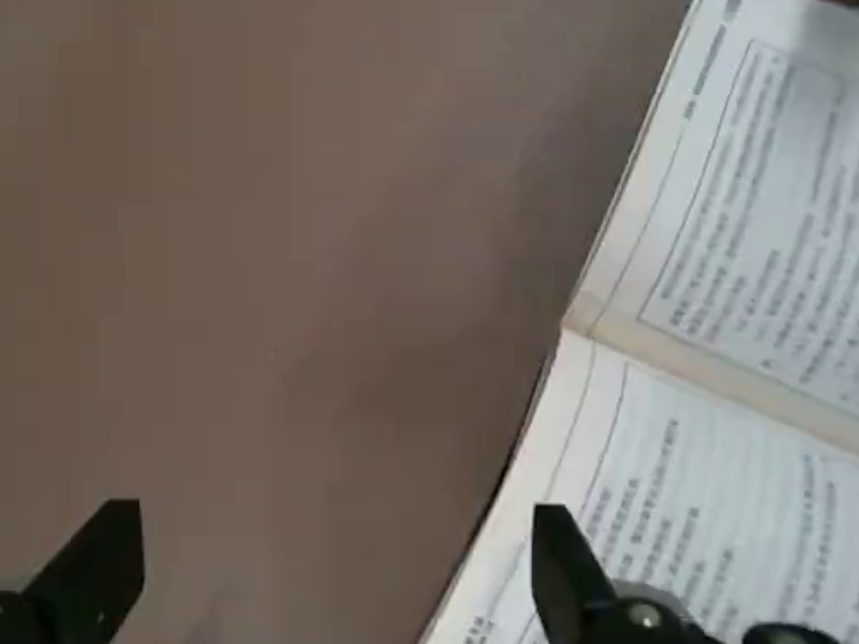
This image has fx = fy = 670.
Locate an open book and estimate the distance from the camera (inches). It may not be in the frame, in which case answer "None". (x=753, y=376), 9.2 inches
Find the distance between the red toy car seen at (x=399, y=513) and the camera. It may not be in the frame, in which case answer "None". None
